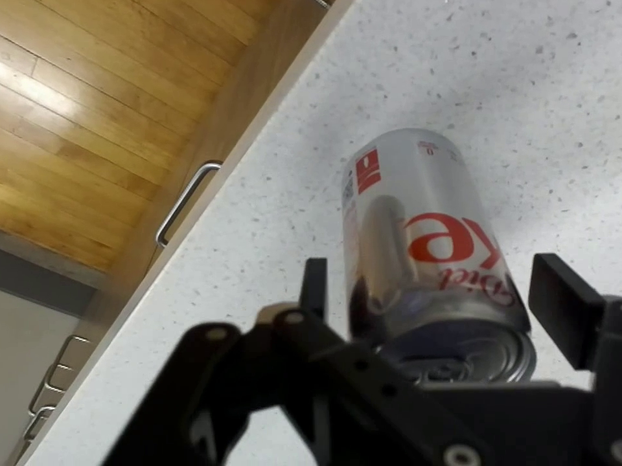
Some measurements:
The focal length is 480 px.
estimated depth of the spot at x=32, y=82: 1.12 m
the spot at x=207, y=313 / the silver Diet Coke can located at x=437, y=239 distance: 0.16 m
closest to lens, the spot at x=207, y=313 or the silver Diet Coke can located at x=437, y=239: The silver Diet Coke can located at x=437, y=239
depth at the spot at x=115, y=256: 1.46 m
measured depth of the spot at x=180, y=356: 0.11 m
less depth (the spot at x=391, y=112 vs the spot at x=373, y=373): The spot at x=373, y=373
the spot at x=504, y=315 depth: 0.13 m
